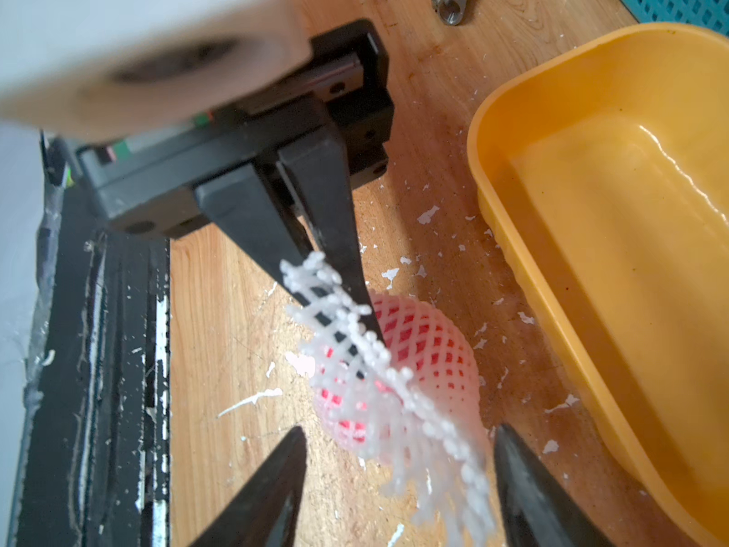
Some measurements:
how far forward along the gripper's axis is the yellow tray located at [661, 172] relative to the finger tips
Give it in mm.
approximately 166 mm
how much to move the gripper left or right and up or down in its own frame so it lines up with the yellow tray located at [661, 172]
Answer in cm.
right by 18.7 cm / up by 4.6 cm
